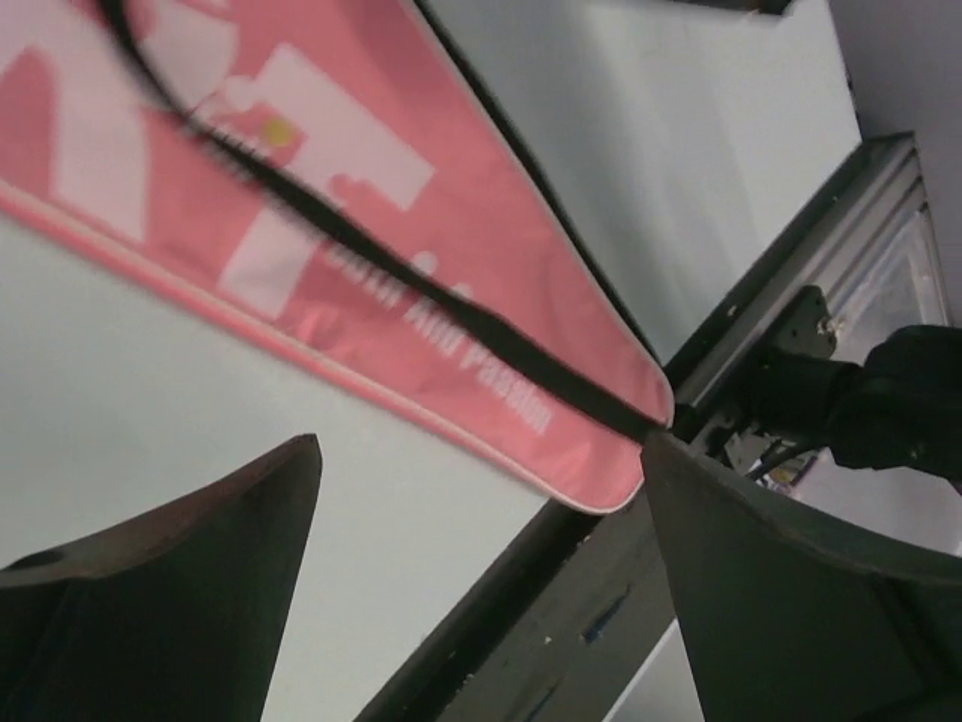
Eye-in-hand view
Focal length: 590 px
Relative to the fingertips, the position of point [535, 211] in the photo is higher.
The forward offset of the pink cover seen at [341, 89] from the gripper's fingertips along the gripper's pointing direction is 184 millimeters.
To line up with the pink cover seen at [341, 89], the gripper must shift left.
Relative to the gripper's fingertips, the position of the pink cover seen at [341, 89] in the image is higher.
